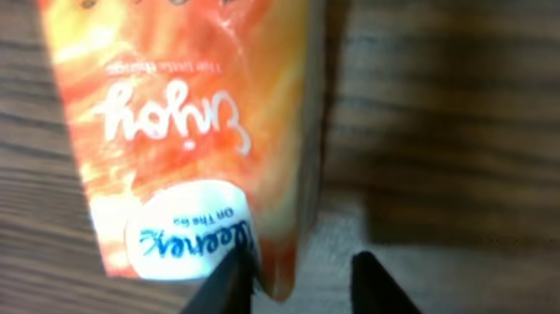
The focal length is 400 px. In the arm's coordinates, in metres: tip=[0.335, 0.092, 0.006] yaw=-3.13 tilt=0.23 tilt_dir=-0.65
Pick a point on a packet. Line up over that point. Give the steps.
Packet: pixel (183, 21)
Going straight down, the gripper lands at: (320, 240)
Offset right in the picture ≈ -0.022 m
Offset up in the picture ≈ 0.058 m
Picture right, in the arm's axes = (cos(yaw), sin(yaw)) = (cos(-3.13), sin(-3.13)) = (-1.000, -0.012)
Picture up, in the arm's axes = (-sin(yaw), cos(yaw)) = (0.012, -1.000)
Move = offset right × picture right + offset up × picture up = -0.022 × (-1.000, -0.012) + 0.058 × (0.012, -1.000) = (0.023, -0.058) m
New position = tip + move = (0.335, 0.092) + (0.023, -0.058) = (0.358, 0.034) m
Distance to move = √(0.023² + (-0.058)²) = 0.062 m
Lined up before moving (within 0.02 m)? 0.062 ≥ 0.02, so no
